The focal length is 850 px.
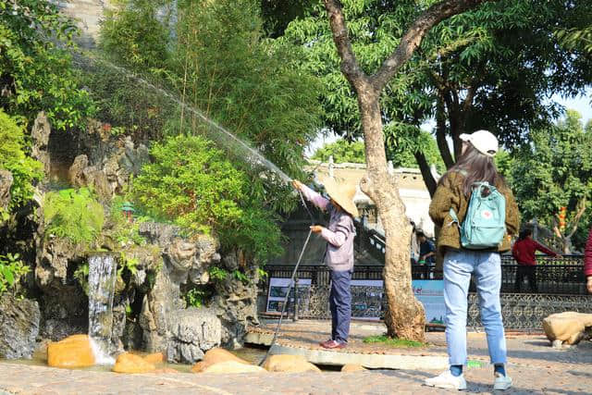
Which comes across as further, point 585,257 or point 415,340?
point 415,340

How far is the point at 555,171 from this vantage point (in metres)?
49.6

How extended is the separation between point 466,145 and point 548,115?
21793mm

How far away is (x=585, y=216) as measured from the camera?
52406 millimetres

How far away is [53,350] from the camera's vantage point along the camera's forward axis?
1223cm

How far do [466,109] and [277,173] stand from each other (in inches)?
446

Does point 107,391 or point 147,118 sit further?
point 147,118

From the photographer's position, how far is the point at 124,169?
56.6 feet

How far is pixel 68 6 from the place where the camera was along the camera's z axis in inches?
976

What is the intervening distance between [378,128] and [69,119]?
5.74m

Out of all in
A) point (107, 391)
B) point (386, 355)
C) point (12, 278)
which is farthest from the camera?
point (12, 278)

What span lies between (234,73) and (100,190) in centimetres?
343

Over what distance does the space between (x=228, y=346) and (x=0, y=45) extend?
6.41 meters

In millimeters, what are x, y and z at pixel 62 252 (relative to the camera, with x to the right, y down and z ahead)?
(-3661, 855, 13305)

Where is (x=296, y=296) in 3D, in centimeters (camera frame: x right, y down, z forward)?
(1, 213, 1823)

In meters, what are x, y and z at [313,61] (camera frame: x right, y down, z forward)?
(0.49, -3.89, 24.27)

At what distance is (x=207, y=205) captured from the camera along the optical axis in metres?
15.2

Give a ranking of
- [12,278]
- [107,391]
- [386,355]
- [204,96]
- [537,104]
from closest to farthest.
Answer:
[107,391] < [386,355] < [12,278] < [204,96] < [537,104]

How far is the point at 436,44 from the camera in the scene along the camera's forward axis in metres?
24.0

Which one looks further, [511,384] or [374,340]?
[374,340]

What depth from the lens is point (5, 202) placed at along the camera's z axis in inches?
495

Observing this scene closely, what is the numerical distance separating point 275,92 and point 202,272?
149 inches

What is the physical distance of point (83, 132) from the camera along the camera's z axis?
19.2 metres
